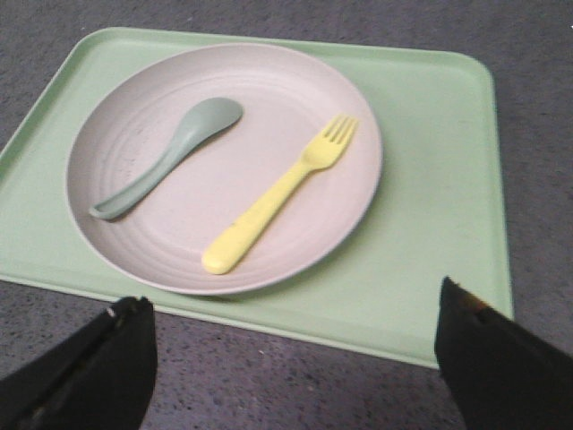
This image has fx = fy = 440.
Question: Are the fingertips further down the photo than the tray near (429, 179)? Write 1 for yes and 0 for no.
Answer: 1.

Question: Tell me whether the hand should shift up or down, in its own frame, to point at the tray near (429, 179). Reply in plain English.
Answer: Move down.

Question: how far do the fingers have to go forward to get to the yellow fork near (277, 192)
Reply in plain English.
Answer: Close to 20.1 centimetres.

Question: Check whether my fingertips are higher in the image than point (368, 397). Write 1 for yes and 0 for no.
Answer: 1.

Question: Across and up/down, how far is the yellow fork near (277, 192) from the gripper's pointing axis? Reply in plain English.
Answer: Go 0.9 centimetres left and 3.2 centimetres down.

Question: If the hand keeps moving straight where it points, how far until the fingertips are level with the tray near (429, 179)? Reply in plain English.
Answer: 21.5 centimetres ahead.

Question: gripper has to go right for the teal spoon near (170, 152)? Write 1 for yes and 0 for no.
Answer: 0

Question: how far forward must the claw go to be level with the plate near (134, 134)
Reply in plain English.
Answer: Estimated 25.9 centimetres.

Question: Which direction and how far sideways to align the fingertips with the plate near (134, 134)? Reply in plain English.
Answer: Looks like 12.6 centimetres left.

